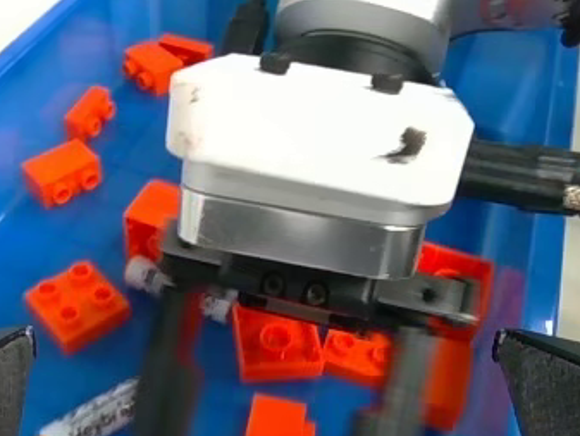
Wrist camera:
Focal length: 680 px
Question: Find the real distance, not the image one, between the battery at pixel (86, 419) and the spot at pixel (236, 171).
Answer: roughly 13.8 cm

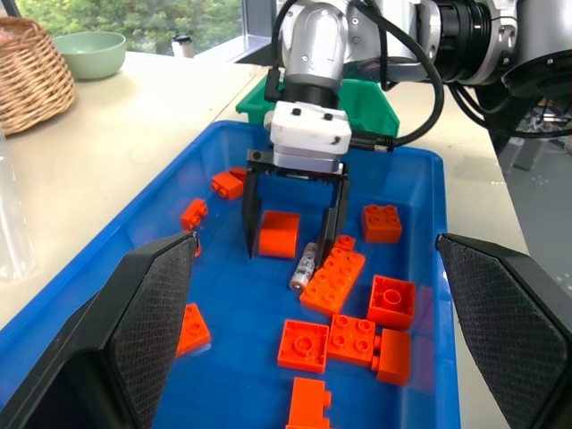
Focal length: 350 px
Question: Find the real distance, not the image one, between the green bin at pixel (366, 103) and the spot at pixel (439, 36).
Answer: roughly 18.3 cm

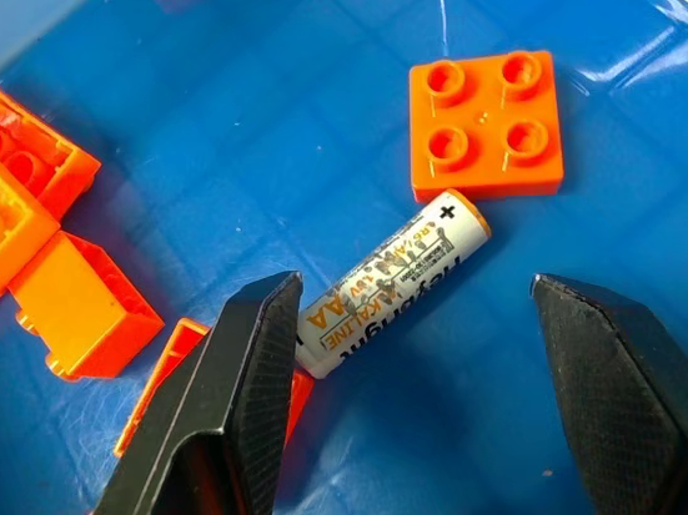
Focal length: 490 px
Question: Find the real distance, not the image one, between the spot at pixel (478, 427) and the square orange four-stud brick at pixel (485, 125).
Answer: roughly 6.4 cm

